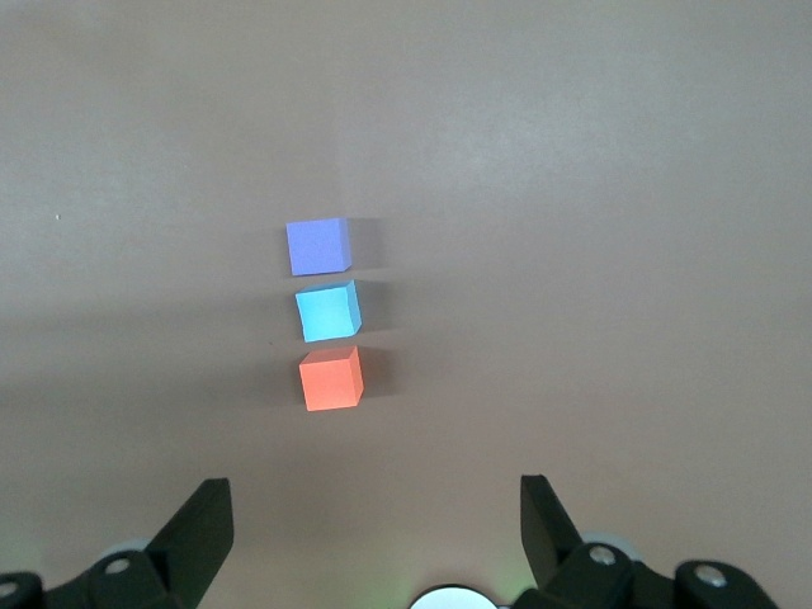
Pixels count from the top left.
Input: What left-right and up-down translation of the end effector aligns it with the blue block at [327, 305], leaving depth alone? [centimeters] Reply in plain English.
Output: Pointing the fingers straight at the blue block at [327, 305] calls for a shift of 8.0 centimetres to the left and 1.4 centimetres up.
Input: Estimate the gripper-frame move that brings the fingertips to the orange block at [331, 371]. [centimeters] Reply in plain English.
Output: The TCP reaches the orange block at [331, 371] after a tool-frame translation of 7.8 centimetres to the left, 6.7 centimetres down and 42.4 centimetres forward.
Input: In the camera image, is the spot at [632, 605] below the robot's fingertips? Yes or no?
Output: Yes.
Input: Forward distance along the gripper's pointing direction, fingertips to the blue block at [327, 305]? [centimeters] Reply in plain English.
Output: The approach-axis offset between the TCP and the blue block at [327, 305] is 41.5 centimetres.
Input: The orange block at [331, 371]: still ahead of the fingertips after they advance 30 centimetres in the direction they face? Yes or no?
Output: Yes
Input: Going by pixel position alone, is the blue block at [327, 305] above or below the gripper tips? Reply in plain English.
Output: In the image, the blue block at [327, 305] is above the gripper tips.
